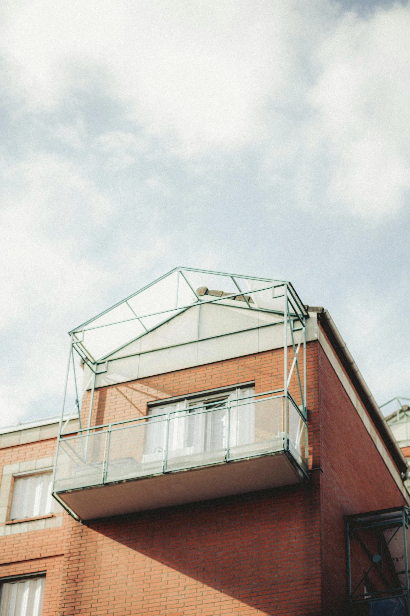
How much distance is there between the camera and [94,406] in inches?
669

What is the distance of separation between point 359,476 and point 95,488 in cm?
585

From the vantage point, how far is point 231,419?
1470cm

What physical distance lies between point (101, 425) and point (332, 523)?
17.1 feet

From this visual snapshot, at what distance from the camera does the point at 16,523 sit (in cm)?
1788

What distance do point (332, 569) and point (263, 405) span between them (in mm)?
3108

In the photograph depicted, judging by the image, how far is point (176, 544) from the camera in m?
14.4

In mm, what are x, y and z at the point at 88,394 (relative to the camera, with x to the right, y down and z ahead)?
(-2608, 1931, 17250)

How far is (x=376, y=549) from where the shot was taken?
1664cm

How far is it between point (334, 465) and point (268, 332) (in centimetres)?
305

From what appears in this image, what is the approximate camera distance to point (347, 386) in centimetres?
1723

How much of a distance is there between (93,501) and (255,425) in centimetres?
356

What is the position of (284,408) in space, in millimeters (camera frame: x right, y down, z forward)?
(1418, 1792, 13820)

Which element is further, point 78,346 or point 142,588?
point 78,346

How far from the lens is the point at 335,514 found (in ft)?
47.6

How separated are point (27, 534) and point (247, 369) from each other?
654cm

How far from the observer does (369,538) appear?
16.4 metres

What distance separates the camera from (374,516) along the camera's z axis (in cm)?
1492

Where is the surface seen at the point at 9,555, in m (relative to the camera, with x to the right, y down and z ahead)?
(-4.43, 5.60, 17.44)

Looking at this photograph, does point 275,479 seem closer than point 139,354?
Yes

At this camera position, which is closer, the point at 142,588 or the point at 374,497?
the point at 142,588
